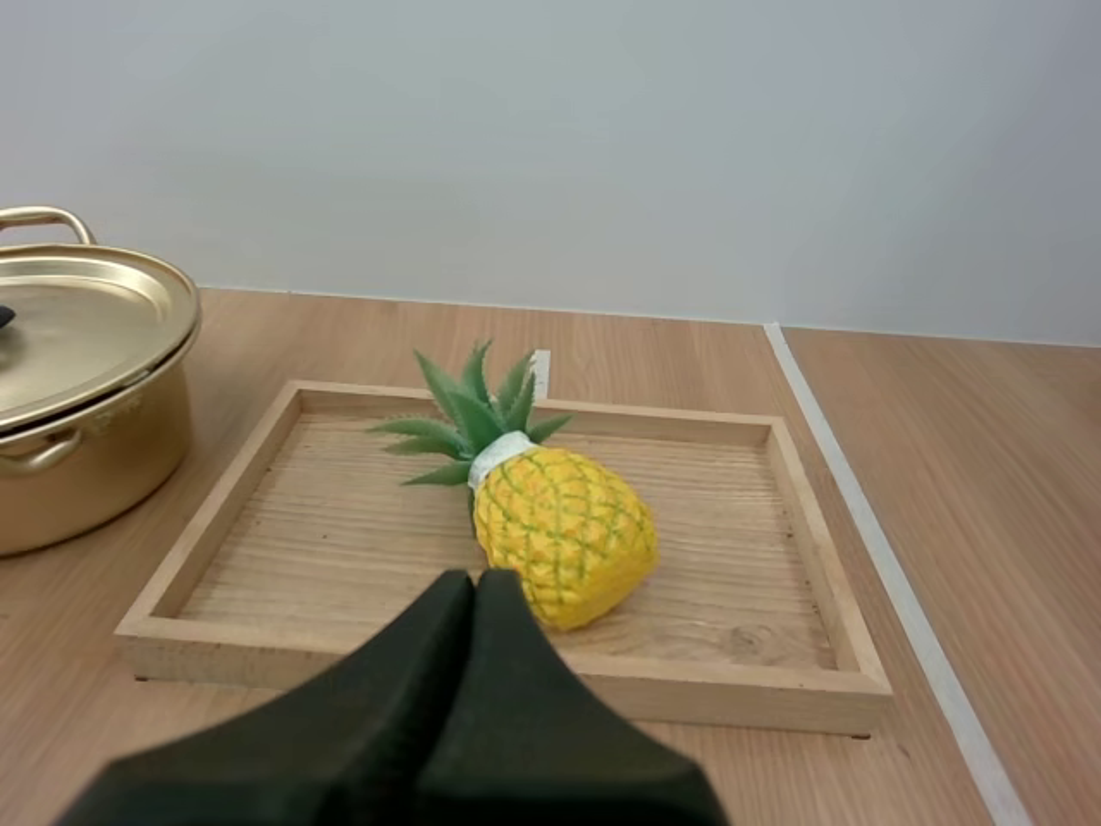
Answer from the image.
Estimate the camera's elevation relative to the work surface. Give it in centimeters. The camera is 22.0 cm above the work surface.
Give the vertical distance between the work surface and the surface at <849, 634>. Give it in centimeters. Relative to the work surface, the height of the surface at <849, 634> is 2.3 cm.
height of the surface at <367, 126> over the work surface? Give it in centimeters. Relative to the work surface, the height of the surface at <367, 126> is 11.8 cm.
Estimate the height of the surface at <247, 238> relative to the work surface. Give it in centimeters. Relative to the work surface, the height of the surface at <247, 238> is 3.9 cm.
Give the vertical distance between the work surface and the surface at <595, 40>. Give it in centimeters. The surface at <595, 40> is 17.4 cm above the work surface.
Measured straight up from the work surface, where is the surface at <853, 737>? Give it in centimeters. Relative to the work surface, the height of the surface at <853, 737> is 0.0 cm.
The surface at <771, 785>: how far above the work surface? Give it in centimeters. The surface at <771, 785> is 0.0 cm above the work surface.
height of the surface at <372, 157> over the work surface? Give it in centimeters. Measured up from the work surface, the surface at <372, 157> is at 10.0 cm.
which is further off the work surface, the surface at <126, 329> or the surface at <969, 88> The one that's higher is the surface at <969, 88>.
